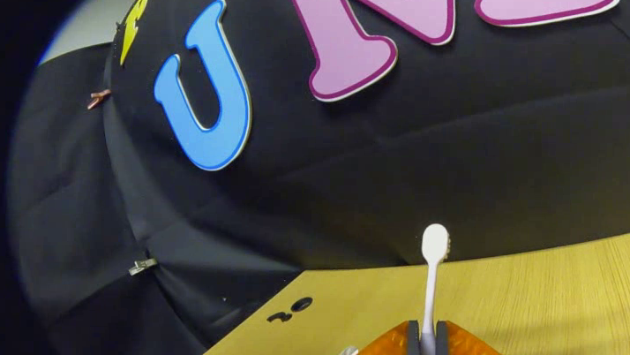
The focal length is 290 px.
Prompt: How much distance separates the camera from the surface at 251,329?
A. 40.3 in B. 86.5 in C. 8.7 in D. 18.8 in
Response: D

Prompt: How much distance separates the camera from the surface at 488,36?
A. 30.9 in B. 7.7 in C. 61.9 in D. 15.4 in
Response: B

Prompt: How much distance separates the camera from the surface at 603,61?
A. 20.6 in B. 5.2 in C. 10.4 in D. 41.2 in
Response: B

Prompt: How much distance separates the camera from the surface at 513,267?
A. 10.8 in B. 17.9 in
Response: A

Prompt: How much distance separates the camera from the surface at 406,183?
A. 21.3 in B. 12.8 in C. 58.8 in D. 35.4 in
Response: B

